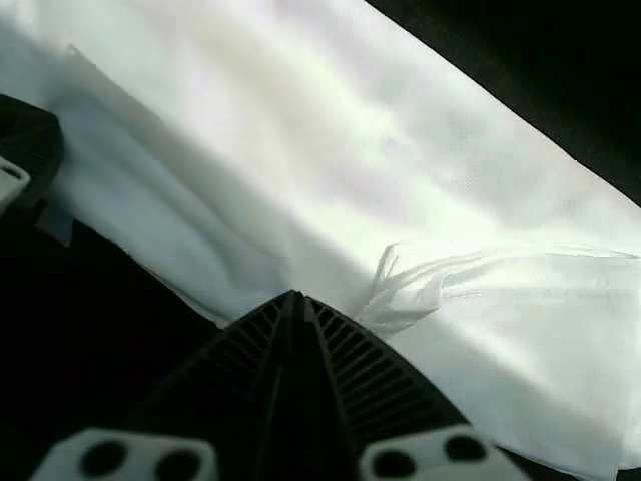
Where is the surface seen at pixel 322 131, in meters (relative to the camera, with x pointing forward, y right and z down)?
(0.185, 0.002, -0.042)

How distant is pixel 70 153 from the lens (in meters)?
0.163

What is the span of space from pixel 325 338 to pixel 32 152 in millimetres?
126

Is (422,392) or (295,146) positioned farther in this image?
(295,146)

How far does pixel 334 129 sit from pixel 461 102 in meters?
0.052

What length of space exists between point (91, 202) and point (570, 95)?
0.624 ft

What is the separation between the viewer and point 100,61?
0.154 m

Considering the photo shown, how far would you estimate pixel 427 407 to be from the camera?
0.080 metres

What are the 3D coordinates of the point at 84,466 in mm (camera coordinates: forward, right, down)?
(63, -32, 32)

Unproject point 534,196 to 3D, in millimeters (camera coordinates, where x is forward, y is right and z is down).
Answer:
(194, 92, -16)

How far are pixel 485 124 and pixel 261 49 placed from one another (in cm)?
9.5

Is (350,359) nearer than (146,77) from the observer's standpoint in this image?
Yes

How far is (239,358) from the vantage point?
0.313ft

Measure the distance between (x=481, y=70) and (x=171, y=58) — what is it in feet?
0.396

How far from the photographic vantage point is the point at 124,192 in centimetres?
16.5

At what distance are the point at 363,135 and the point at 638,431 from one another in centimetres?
16.7

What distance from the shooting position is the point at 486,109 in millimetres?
185

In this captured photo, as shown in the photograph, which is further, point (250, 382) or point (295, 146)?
point (295, 146)

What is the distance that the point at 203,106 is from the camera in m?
0.179

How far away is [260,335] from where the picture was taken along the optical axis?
0.104m

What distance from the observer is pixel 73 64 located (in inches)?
6.11
